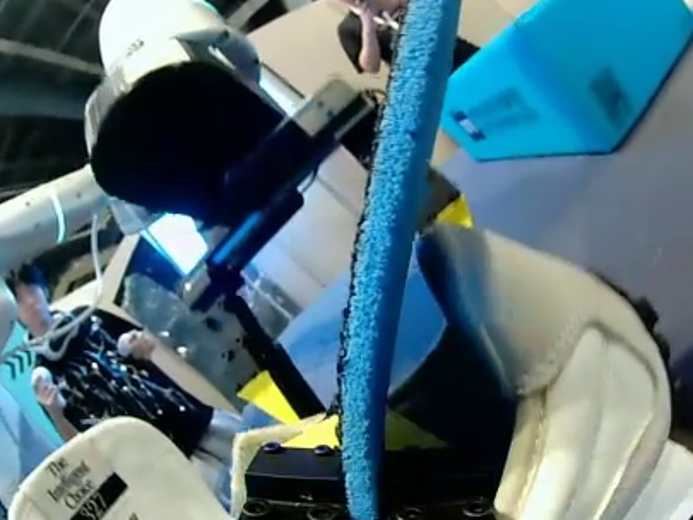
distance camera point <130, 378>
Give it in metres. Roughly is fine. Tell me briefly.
Roughly 1.03 metres from the viewpoint.
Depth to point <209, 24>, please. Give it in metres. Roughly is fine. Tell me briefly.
Maybe 0.17 metres.
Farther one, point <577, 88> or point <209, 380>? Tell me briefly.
Farther: point <209, 380>
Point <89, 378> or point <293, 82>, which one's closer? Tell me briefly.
That would be point <89, 378>.
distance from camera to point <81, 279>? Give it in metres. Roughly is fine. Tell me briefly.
I'd estimate 4.57 metres.
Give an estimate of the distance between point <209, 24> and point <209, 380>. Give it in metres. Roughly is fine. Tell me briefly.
About 2.64 metres.
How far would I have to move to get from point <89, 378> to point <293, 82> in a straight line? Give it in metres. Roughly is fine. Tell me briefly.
Around 1.64 metres.
